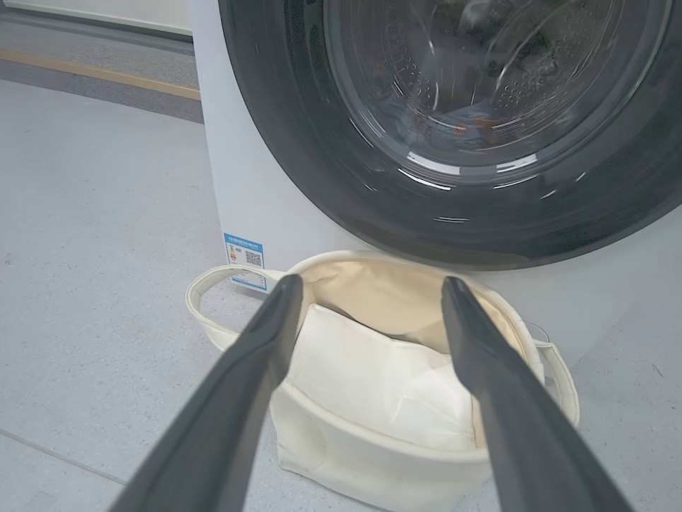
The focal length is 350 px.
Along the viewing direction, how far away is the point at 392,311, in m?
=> 0.505 m
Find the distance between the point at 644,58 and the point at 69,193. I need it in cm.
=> 109.2 cm
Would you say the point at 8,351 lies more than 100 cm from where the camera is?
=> No
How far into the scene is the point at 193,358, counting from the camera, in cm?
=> 56.7 cm
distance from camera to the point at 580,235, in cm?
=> 33.7 cm
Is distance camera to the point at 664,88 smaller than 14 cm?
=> No
